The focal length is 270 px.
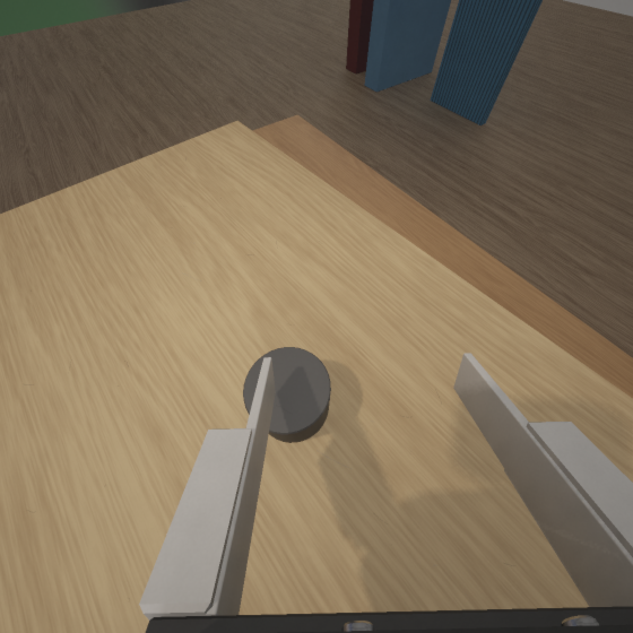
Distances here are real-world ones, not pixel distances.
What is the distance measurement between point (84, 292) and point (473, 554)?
0.998ft

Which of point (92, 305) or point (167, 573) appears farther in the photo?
point (92, 305)

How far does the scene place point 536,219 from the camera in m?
1.20

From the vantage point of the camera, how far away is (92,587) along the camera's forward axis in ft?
0.42

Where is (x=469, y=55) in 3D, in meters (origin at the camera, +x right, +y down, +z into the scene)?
(0.824, -1.401, 1.476)

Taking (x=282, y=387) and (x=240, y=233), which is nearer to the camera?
(x=282, y=387)

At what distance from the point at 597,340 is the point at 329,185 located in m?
0.25

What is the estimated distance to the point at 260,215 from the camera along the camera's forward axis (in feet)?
0.85

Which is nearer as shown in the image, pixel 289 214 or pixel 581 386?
pixel 581 386

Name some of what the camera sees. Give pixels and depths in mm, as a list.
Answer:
- cylinder [293, 393]: 137 mm

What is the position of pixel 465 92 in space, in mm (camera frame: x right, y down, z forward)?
(856, -1292, 1580)

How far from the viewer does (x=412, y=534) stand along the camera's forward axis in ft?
0.45

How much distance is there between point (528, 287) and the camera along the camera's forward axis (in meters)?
0.21

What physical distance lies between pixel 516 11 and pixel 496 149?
54.4 cm

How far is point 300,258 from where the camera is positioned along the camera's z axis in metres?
0.23

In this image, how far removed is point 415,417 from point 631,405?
0.13 meters

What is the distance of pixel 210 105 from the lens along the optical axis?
70.16 inches

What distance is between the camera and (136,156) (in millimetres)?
1497
